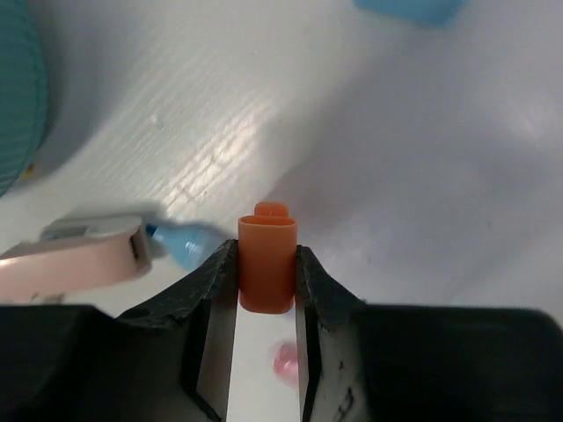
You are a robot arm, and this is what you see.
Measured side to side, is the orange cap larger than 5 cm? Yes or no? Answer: no
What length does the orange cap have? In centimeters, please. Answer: 4.4 cm
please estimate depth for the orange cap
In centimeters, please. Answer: 12.7 cm
